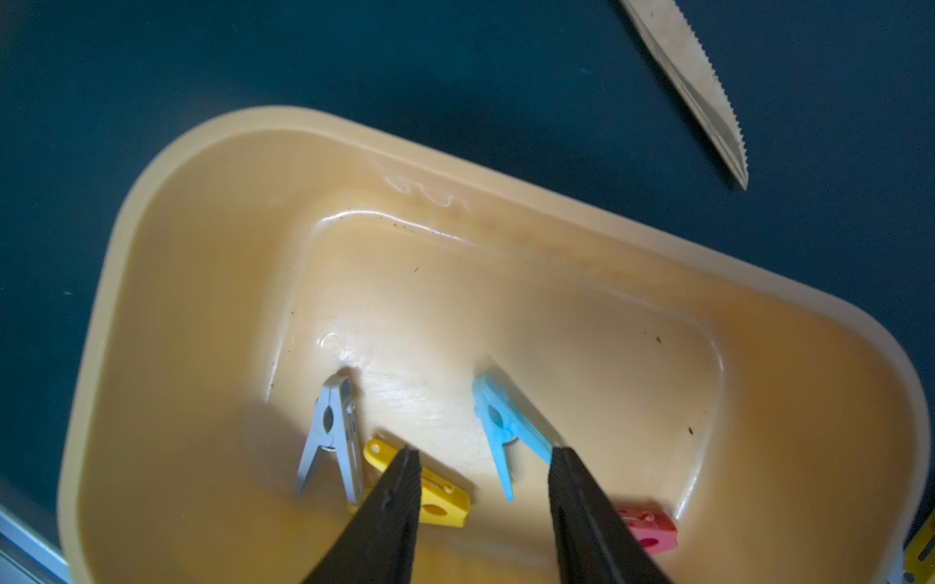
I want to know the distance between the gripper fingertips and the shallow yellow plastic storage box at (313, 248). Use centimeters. 12.3
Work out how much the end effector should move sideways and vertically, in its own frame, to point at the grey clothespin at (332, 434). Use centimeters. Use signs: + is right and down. [-7.0, 3.7]
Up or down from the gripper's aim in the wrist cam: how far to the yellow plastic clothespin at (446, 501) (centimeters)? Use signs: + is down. 6.6
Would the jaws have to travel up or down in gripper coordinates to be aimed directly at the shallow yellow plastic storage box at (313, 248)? up
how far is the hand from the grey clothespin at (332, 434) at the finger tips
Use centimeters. 9.1
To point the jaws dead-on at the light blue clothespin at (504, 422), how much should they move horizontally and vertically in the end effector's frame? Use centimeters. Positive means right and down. [1.1, 3.6]
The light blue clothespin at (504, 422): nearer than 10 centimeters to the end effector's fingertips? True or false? True.
